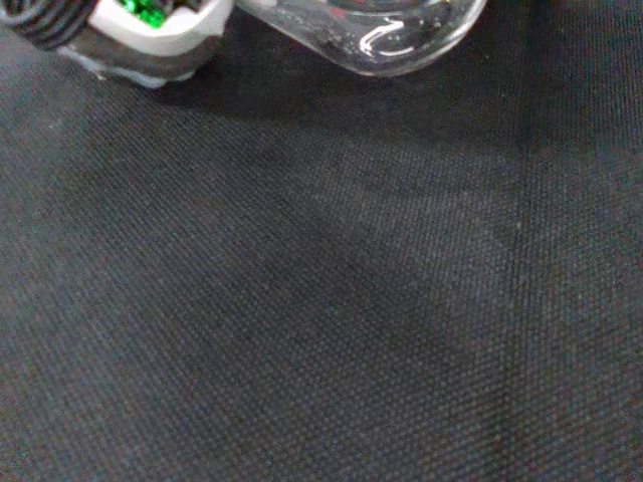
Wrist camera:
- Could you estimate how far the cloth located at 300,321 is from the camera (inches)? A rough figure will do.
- I'd say 3 inches.
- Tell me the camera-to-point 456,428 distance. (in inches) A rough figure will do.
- It's roughly 3 inches from the lens.
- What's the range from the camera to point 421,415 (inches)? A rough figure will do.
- Approximately 3 inches.
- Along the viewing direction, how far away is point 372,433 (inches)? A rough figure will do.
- Its depth is about 3 inches.
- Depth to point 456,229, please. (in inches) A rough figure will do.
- Around 4 inches.
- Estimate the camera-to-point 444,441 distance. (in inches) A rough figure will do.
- 3 inches, roughly.
